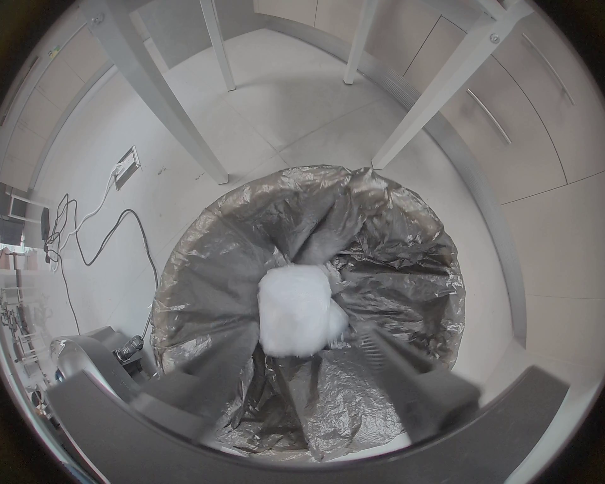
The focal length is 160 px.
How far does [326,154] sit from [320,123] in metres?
0.102

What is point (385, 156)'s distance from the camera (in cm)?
30.8

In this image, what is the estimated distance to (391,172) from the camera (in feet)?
1.207

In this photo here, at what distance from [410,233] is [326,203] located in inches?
2.36

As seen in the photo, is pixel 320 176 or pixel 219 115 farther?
pixel 219 115

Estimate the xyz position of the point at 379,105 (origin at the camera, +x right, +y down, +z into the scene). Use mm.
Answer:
(245, -433, 392)

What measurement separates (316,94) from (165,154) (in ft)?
1.514

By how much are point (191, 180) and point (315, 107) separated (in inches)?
14.97

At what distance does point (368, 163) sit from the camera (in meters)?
0.366

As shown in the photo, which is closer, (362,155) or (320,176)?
(320,176)

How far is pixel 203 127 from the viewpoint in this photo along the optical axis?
0.346m

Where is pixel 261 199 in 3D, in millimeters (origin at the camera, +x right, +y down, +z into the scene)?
(-24, -25, 92)

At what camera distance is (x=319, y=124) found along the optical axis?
0.367 m

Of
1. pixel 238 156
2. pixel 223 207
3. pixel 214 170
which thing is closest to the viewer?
pixel 223 207

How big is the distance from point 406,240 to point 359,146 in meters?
0.370

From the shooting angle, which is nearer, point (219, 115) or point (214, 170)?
point (214, 170)

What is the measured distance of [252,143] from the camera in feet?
1.148

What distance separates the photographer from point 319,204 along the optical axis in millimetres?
100

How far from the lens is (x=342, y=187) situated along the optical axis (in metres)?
0.093

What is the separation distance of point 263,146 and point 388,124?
1.212 feet

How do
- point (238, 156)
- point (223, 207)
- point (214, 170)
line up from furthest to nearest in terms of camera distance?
point (238, 156) > point (214, 170) > point (223, 207)

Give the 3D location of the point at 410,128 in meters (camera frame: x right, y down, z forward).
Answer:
(0.186, -0.195, 0.214)

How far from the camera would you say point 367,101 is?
39.0 centimetres
